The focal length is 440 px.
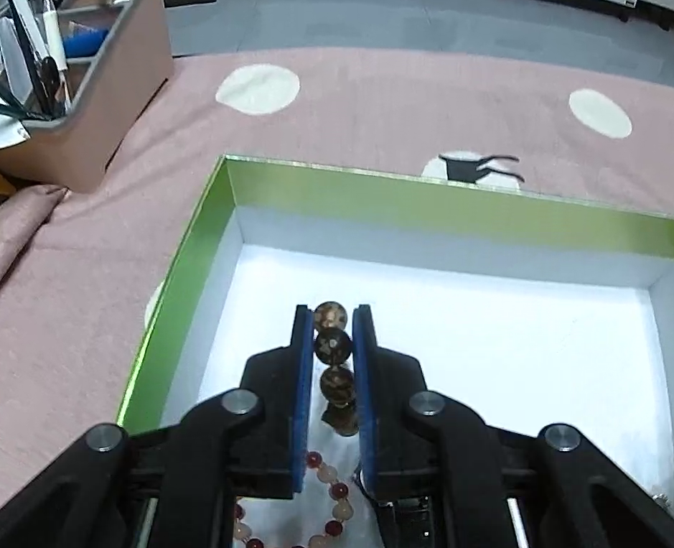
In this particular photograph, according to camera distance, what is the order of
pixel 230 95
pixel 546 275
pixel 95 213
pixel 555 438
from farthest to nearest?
pixel 230 95 → pixel 95 213 → pixel 546 275 → pixel 555 438

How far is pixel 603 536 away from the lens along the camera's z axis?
0.157ft

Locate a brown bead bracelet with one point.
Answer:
(332, 346)

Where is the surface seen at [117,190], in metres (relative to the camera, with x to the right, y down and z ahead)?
(-0.155, -0.054, 0.280)

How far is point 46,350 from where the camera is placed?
21.5 centimetres

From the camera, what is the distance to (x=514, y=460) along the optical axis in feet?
0.240

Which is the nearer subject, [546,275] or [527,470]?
[527,470]

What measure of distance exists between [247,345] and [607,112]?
386 mm

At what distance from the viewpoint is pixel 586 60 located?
4.057 ft

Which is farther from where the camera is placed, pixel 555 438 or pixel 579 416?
pixel 579 416

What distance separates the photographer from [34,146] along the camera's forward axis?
23.1 cm

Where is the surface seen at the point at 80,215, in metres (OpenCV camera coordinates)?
(-0.177, -0.034, 0.266)

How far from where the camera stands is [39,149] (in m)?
0.235

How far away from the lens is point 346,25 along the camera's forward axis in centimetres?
124.1

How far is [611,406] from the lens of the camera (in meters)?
0.209

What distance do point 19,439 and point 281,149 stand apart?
0.260m

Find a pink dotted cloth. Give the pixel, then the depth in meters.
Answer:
(403, 109), 0.334 meters

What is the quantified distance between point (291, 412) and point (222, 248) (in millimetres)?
151

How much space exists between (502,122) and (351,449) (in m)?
0.278

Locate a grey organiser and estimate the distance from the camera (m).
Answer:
(101, 73), 0.247 m
